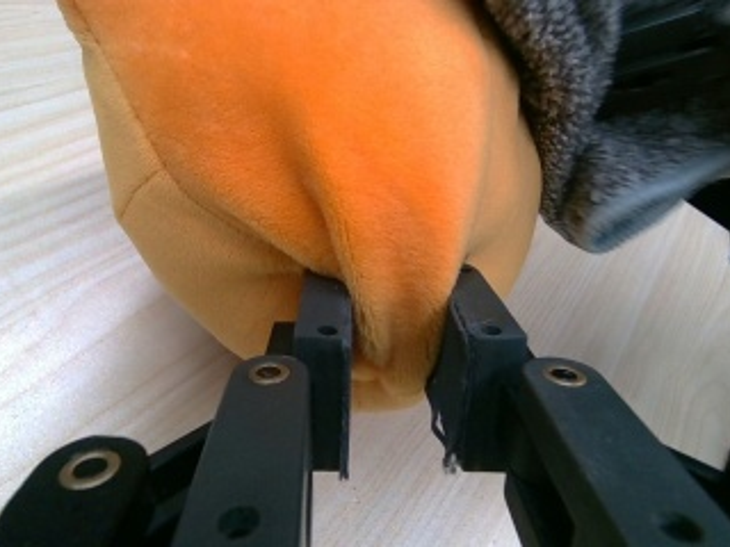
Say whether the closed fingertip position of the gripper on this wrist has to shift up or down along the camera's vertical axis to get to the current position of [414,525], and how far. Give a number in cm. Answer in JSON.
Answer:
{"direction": "down", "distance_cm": 6.9}

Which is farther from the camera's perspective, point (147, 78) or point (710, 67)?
point (710, 67)

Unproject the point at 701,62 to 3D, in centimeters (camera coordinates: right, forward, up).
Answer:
(8.0, 12.0, 5.0)

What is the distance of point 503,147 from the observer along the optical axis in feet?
0.332

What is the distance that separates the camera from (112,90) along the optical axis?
0.083 m

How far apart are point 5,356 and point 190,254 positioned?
0.086 m

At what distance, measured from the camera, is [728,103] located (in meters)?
0.121

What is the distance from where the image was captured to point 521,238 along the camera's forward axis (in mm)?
130

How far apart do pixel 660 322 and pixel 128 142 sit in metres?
0.269

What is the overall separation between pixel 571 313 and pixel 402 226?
0.610ft

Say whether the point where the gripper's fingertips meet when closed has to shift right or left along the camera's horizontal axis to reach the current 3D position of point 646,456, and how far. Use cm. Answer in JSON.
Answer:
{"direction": "right", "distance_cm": 2.6}

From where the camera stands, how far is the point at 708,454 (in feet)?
0.701

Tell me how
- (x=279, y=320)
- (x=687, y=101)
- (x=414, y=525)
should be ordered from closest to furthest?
1. (x=279, y=320)
2. (x=687, y=101)
3. (x=414, y=525)

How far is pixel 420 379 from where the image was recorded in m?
0.096

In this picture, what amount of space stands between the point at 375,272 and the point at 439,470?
106 mm

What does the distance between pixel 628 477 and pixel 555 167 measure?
3.87 inches

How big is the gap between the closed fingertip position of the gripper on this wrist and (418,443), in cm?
7.6

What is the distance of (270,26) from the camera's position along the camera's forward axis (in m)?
0.093

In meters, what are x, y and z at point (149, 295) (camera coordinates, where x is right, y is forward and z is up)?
(-0.074, 0.168, -0.007)

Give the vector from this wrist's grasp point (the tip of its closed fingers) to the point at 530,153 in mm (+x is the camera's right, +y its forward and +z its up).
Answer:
(37, 15, 38)

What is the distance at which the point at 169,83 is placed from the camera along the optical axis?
80 millimetres

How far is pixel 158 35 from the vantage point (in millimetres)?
78

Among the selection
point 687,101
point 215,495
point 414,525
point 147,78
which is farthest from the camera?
point 414,525

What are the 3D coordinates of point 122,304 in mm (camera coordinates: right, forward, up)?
(-81, 162, -10)

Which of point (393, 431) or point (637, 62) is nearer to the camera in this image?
point (637, 62)

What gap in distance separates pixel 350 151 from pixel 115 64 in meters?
0.042

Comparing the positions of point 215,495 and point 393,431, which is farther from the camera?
point 393,431
